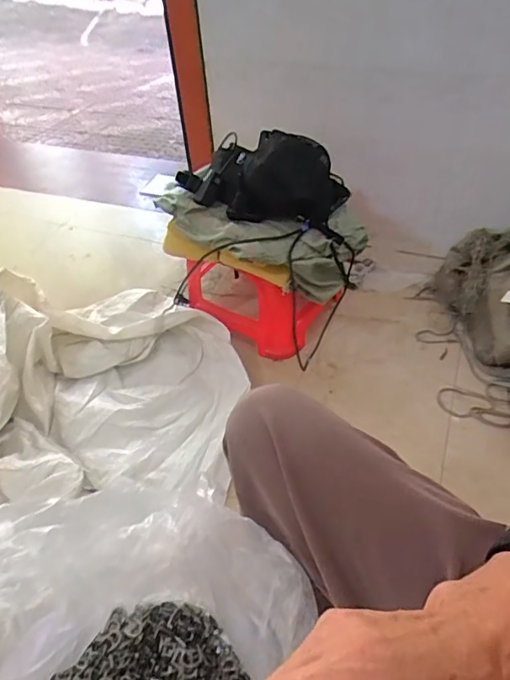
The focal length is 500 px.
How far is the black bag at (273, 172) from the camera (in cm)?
96.2
